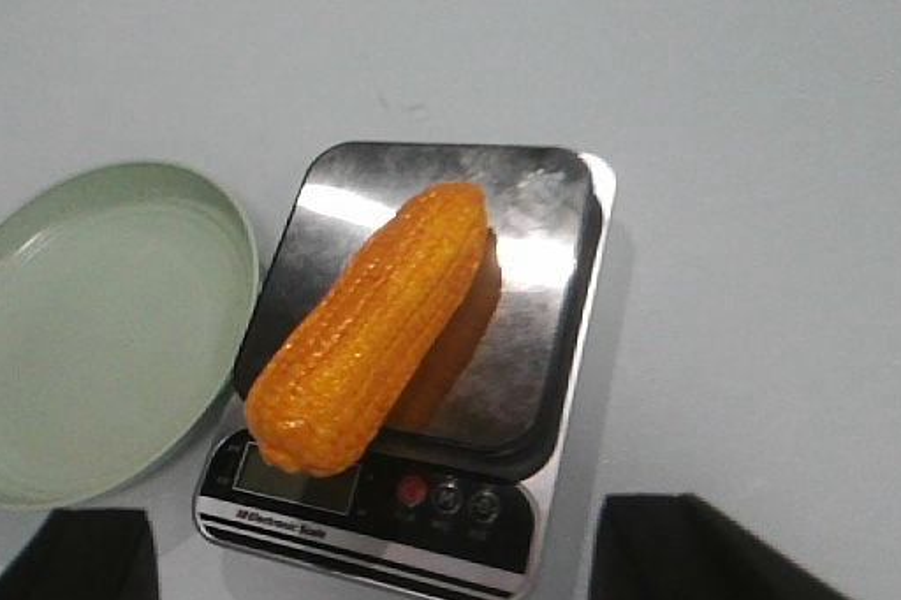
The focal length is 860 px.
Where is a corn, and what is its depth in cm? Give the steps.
Position in the image: (370, 324)
Opposite edges: (274, 463), (479, 189)
Apparent size = sqrt((479 - 274)^2 + (463 - 189)^2) = 342 px
Physical size: about 13.4 cm
Depth = focal length * physical size / apparent size = 860 * 13.4 / 342 = 33.7 cm
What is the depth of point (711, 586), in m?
0.095
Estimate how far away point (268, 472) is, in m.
0.361
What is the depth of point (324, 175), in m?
0.408
